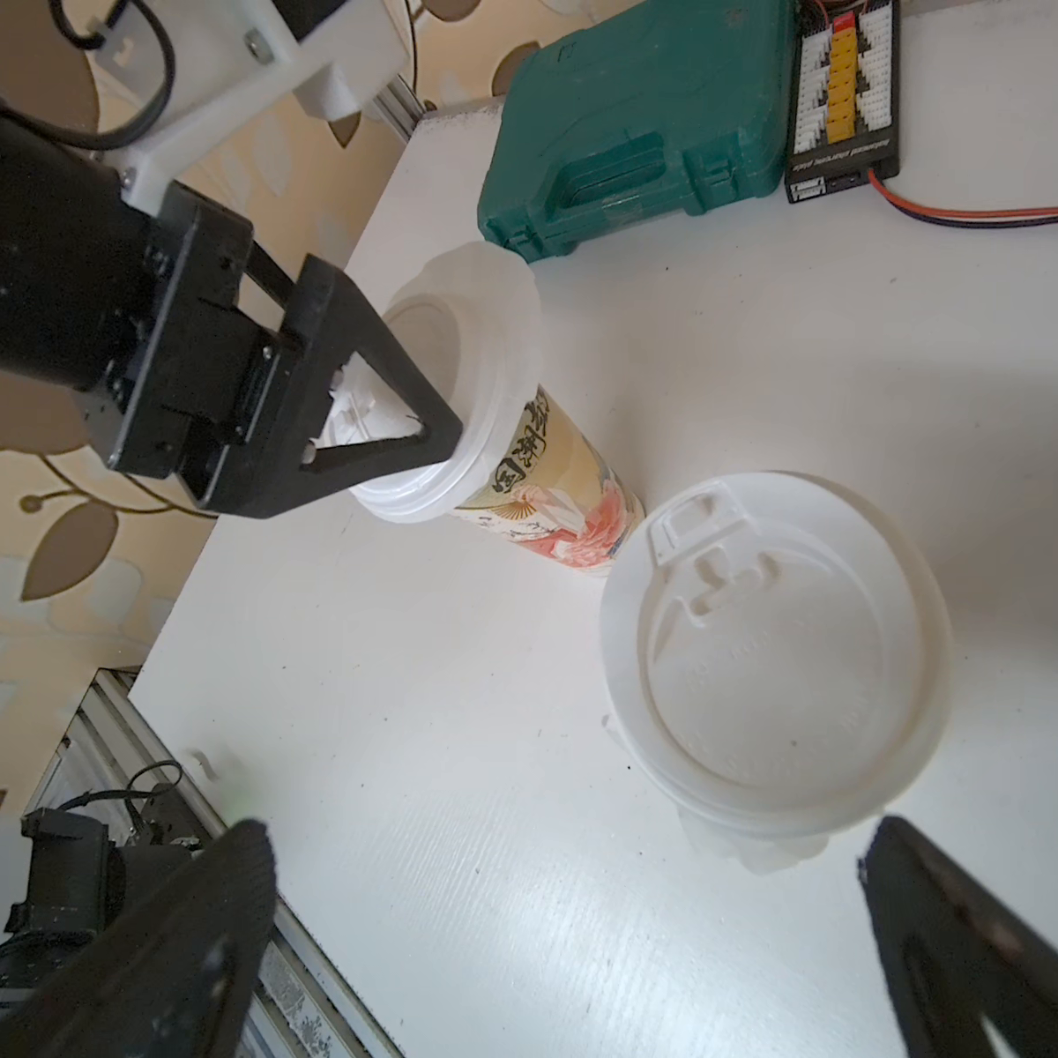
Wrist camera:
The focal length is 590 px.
1. Does the lid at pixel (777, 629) measure wider than 60 mm?
Yep.
2. In camera-relative terms, what left/right, up/down and forward/back movement carries the lid at pixel (777, 629) to the position of the black connector board at pixel (847, 56)?
142 mm to the right / 320 mm up / 256 mm forward.
3. On the image's horizontal axis, does the green tool case at pixel (647, 112) fall left or right of the black connector board at pixel (847, 56)?
Left.
4. When the lid is moved over to the green tool case at pixel (647, 112), does it end up farther from the camera or closer to it?
Farther.
5. Picture-wise, does getting the lid to the green tool case at pixel (647, 112) require moving it down or up?
Up.
